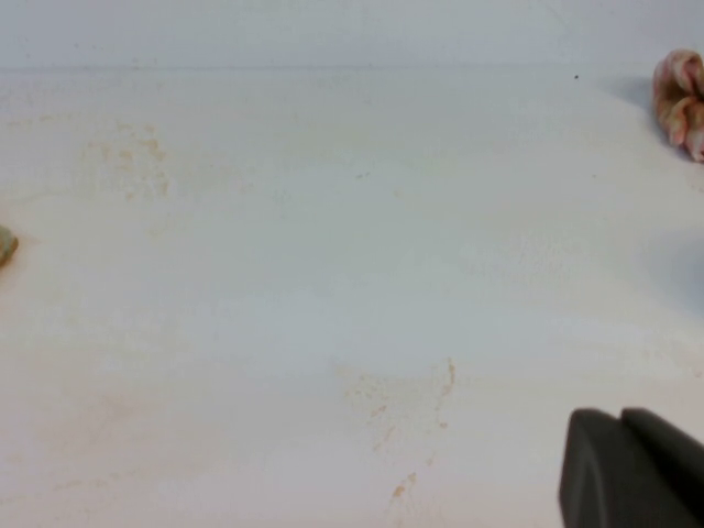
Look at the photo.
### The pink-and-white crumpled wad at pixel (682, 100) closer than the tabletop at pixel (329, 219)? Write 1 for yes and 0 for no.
0

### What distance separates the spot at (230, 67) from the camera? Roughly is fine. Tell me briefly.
The depth at the spot at (230, 67) is 44 centimeters.

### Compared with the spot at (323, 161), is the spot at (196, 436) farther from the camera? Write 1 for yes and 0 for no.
0

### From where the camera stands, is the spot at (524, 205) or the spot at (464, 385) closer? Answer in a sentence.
Of the spot at (524, 205) and the spot at (464, 385), nearest the camera position is the spot at (464, 385).

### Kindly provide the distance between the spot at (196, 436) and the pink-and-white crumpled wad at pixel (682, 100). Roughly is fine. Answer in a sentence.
The distance separating the spot at (196, 436) and the pink-and-white crumpled wad at pixel (682, 100) is roughly 34 centimeters.

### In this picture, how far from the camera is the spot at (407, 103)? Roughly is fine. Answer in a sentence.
The photo places the spot at (407, 103) at a depth of 42 centimeters.

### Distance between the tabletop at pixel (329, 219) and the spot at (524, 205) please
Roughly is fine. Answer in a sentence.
A straight line from the tabletop at pixel (329, 219) to the spot at (524, 205) would be 10 centimeters long.

